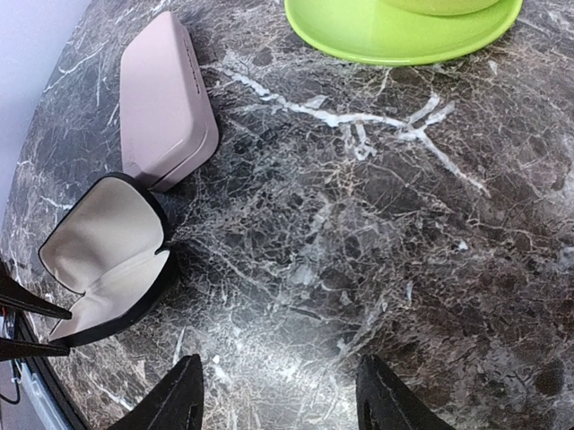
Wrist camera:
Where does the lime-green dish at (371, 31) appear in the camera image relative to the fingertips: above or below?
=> Above
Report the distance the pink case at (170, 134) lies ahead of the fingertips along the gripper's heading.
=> 4.5 inches
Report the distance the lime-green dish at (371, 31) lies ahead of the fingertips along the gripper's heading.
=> 4.7 inches
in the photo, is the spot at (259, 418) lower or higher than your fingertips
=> Lower
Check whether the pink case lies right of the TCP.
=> No
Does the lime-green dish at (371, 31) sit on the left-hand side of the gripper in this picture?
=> No
